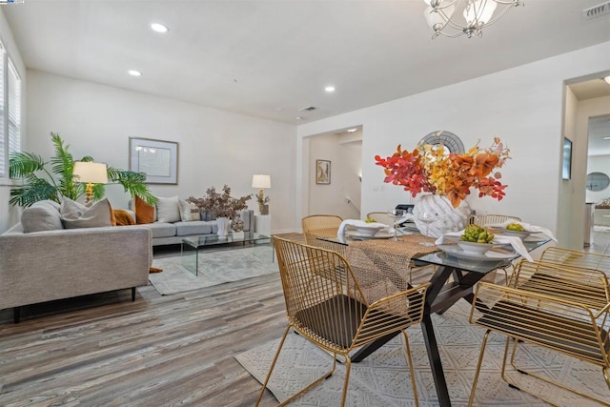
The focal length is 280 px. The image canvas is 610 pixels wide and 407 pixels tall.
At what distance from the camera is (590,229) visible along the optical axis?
580 cm

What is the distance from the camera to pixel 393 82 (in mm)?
4102

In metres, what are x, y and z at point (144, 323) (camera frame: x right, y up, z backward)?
(-1.21, -0.91, -2.11)

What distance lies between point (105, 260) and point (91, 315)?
1.41ft

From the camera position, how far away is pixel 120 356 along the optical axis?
5.57 feet

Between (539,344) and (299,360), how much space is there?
1.21 m

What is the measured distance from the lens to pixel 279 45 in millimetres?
3129

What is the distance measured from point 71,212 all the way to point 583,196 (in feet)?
23.2

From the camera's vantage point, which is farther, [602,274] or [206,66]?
[206,66]

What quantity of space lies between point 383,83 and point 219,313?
12.3 feet

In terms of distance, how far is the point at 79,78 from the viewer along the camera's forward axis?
4.29 meters

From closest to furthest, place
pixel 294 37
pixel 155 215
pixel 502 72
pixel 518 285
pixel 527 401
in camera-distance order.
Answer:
1. pixel 527 401
2. pixel 518 285
3. pixel 294 37
4. pixel 502 72
5. pixel 155 215

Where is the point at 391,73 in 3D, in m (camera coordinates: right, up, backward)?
(1.18, 1.77, -3.80)

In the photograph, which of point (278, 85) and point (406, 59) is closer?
point (406, 59)

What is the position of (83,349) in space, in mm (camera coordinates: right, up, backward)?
(-1397, -919, -1760)

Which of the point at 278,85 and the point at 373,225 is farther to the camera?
the point at 278,85

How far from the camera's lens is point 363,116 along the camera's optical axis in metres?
5.42

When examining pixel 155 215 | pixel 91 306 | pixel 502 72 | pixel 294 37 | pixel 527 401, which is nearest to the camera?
pixel 527 401

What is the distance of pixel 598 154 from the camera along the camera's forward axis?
9883mm

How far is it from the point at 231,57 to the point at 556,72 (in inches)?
151

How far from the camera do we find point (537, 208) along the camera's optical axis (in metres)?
3.39

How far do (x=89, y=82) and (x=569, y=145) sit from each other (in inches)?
293

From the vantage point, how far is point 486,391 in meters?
1.47
